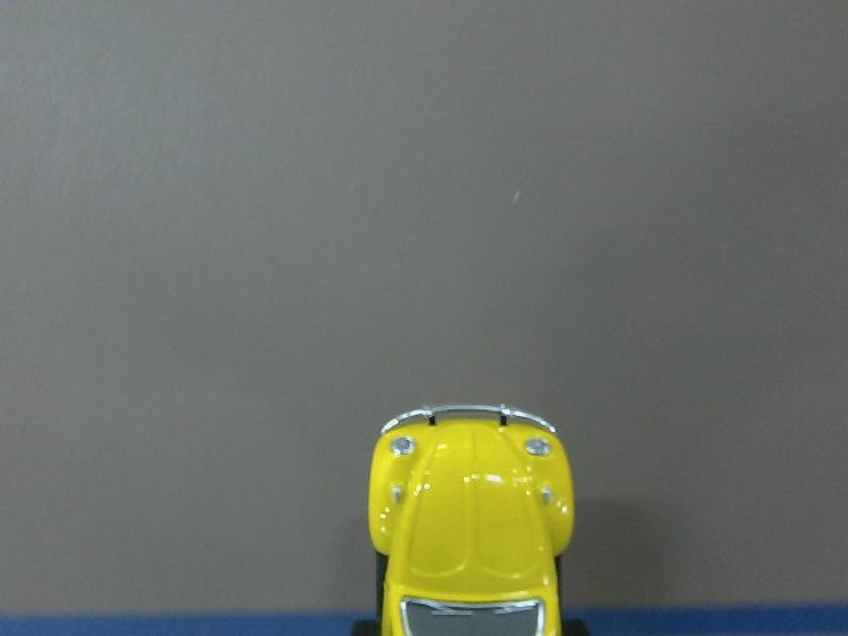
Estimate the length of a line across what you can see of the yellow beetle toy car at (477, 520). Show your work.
Real size ≈ 4.5 cm
Opposite edges: (369, 520), (573, 520)
Apparent size = 573 - 369 = 204 px
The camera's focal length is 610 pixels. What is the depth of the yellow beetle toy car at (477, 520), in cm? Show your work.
Distance = focal length · real size / apparent size = 610 · 4.5 / 204 = 13.5 cm
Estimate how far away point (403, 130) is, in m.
0.221
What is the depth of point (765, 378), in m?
0.206
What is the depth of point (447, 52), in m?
0.223
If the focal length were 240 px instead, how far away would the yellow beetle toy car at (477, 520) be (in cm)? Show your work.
Distance = focal length · real size / apparent size = 240 · 4.5 / 204 = 5.3 cm
